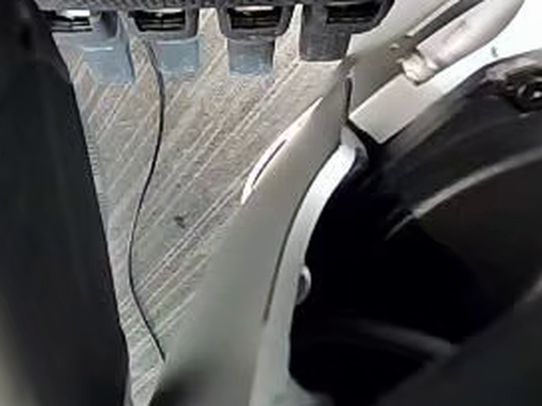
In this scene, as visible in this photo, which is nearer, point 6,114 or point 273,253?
point 6,114

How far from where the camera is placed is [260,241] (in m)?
0.084

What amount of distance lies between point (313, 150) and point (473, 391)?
5.6 centimetres

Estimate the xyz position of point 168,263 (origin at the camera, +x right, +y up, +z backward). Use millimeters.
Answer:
(-159, -94, -924)

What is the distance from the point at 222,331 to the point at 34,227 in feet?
0.087

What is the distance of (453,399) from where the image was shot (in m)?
0.061

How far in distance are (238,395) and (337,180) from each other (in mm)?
49

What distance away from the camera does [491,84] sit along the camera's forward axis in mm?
132

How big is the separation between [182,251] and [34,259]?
2.816 ft

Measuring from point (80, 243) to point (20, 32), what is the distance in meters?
0.022

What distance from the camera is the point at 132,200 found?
879mm

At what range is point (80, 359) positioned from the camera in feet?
0.198

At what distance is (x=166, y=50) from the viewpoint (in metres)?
0.132

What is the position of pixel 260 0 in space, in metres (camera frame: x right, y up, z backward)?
(-0.002, 0.031, -0.092)

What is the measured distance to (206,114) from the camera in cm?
76.1

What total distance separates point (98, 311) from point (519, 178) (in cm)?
9.0

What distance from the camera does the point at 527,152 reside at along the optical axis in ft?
0.410

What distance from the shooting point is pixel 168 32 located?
121 mm

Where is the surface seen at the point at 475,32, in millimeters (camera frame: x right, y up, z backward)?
(59, 50, -181)
